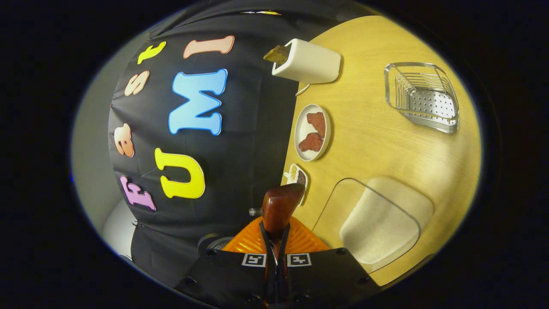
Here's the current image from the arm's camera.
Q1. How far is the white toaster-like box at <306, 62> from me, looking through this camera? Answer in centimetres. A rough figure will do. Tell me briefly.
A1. The white toaster-like box at <306, 62> sits about 26 centimetres away.

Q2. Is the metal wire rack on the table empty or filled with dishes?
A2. The metal wire rack is empty.

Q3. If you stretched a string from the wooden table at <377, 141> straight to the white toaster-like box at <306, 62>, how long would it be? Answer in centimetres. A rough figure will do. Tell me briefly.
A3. roughly 27 centimetres

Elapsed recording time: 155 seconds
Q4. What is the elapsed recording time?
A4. The elapsed recording time is 155 seconds.

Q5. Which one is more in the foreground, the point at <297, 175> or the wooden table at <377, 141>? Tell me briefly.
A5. The wooden table is closer to the camera.

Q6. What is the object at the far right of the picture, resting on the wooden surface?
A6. It is a metal wire basket or rack.

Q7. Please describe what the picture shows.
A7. The picture shows a wide-angle view from a gripper holding a brown object near a wooden table with a white appliance, a plate of reddish food-like items, a metal rack and a clear board, beside a dark cloth bearing colourful letters.

